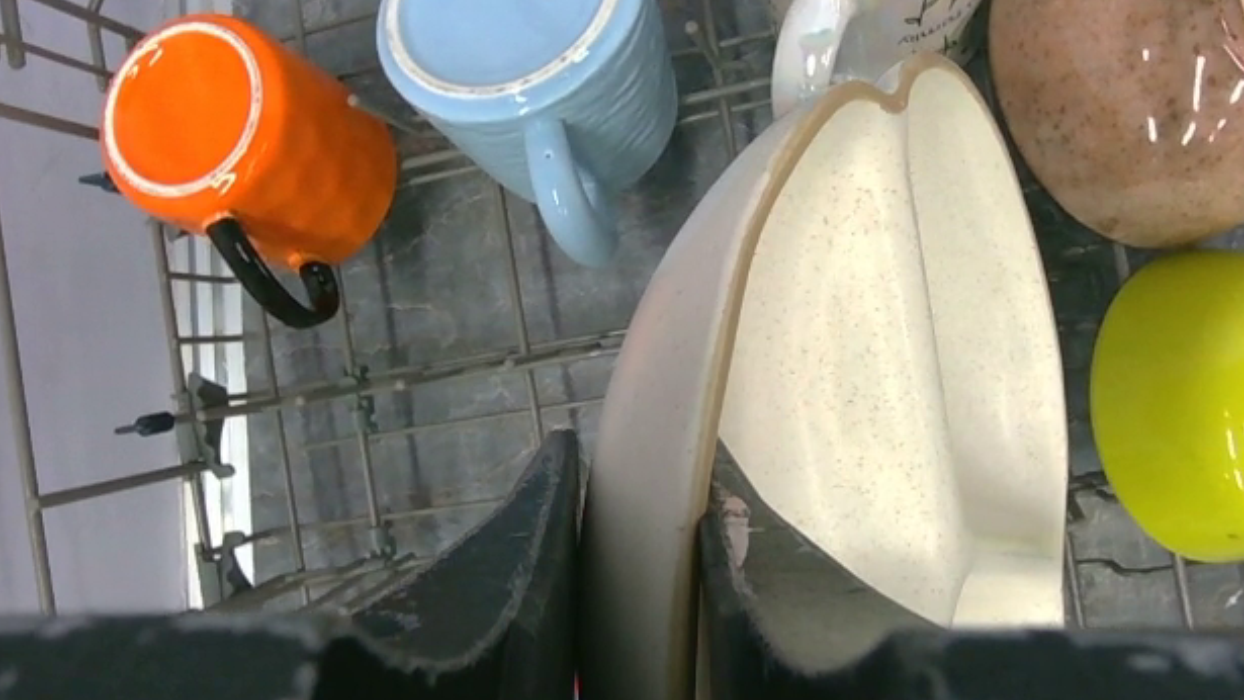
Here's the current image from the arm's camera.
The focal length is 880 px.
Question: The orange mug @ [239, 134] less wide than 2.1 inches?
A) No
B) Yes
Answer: A) No

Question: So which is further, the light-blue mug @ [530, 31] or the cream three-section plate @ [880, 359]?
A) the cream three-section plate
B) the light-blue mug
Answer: B) the light-blue mug

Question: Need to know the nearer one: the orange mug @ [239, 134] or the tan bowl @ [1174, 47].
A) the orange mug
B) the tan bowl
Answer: B) the tan bowl

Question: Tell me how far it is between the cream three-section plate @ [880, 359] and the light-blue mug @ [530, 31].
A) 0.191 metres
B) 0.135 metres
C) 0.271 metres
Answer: A) 0.191 metres

